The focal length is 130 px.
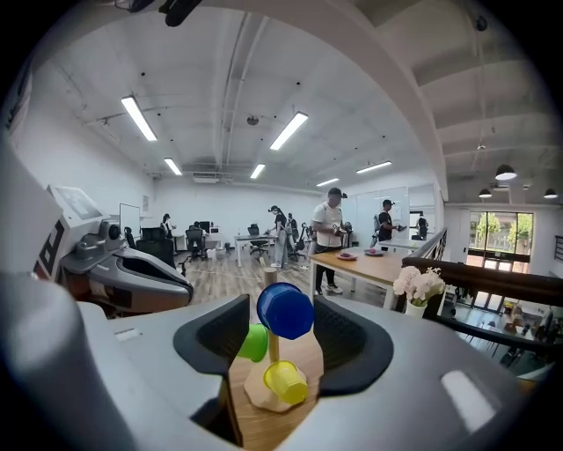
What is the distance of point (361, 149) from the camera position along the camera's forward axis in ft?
12.308

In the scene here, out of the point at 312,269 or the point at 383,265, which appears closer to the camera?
the point at 383,265

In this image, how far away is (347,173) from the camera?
17.391 feet

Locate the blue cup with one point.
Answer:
(285, 312)

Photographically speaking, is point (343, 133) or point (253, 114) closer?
point (253, 114)

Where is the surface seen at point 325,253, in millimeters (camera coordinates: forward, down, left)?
(1691, 316, -591)

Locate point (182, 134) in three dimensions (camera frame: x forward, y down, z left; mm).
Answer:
(2449, -2378, 2468)

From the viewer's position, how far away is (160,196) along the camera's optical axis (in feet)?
13.261

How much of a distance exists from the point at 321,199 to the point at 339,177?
4.725ft

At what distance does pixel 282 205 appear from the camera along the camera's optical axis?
5.874 meters

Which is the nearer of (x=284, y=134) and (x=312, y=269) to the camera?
(x=312, y=269)

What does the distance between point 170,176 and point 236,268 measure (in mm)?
4539

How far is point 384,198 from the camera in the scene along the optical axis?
398.6cm

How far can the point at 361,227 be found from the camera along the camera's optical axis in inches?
194.11

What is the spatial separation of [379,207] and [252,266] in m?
4.782

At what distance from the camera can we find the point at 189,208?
451.1cm

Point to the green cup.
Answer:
[255, 342]

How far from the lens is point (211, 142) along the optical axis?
10.078 ft

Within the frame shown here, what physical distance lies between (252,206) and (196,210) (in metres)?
2.249
